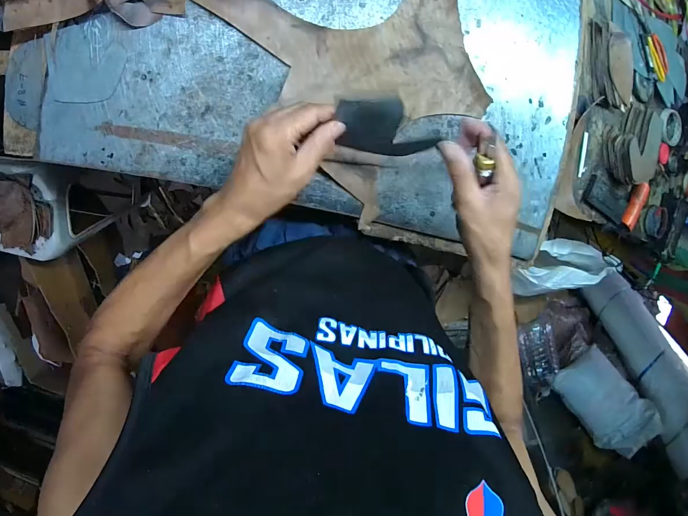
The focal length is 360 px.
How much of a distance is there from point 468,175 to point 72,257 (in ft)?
4.245

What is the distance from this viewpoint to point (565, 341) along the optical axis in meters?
1.503

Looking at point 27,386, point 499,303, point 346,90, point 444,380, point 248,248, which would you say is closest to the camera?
point 444,380

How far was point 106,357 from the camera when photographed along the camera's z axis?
0.902ft

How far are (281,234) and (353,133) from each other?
0.221 m

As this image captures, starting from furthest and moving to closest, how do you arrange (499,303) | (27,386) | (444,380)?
(27,386), (499,303), (444,380)

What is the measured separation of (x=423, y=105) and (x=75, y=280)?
1258mm

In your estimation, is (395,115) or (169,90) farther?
(169,90)

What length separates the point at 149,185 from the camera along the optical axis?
1.177 m

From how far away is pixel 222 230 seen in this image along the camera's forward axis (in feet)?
0.973

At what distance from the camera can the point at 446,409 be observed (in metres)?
0.256

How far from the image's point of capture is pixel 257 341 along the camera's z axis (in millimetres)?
286

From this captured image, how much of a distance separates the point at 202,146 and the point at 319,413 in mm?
334

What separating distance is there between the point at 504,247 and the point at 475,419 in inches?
6.12

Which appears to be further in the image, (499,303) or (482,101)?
(482,101)

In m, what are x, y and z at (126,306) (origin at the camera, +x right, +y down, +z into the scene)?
(-0.204, 0.049, 0.290)

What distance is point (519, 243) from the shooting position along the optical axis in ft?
1.663

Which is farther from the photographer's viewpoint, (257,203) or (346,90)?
(346,90)

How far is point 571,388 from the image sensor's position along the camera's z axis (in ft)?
4.733

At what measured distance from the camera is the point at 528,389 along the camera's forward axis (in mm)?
1584

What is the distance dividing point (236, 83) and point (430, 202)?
0.958 ft

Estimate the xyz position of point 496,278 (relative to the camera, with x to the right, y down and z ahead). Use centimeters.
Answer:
(14.8, 2.1, 32.2)

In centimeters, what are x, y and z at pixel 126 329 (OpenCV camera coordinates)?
(-20.5, 7.2, 29.1)
